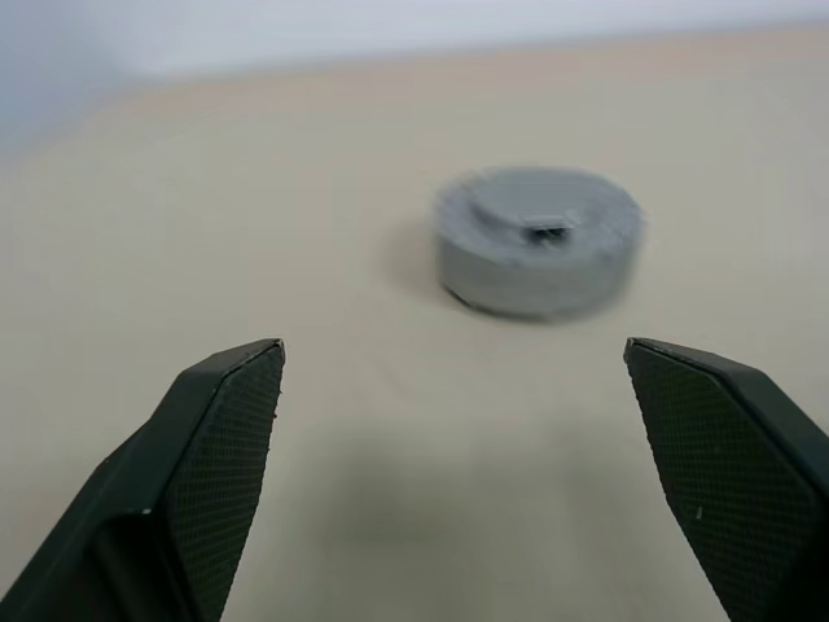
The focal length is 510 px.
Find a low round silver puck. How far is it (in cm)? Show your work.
Pixel: (539, 242)
Endpoints: (438, 242), (639, 242)
Apparent span = 639 − 438 = 201 px
Actual span ≈ 7.8 cm
Depth = focal length × actual span / apparent span = 510 × 7.8 / 201 = 19.8 cm
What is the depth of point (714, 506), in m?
0.073
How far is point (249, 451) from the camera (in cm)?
8.0
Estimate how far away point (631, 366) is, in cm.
10.1
